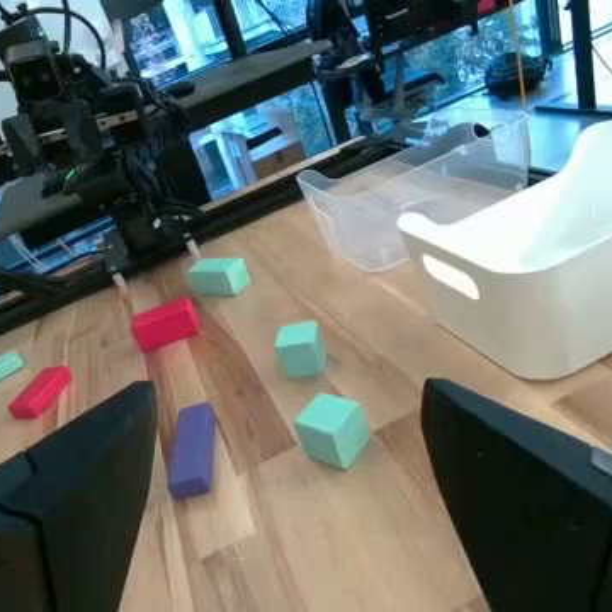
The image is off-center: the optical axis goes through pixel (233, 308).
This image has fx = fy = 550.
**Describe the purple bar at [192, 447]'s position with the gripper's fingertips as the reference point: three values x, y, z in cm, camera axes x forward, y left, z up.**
(25.9, 4.5, -7.5)

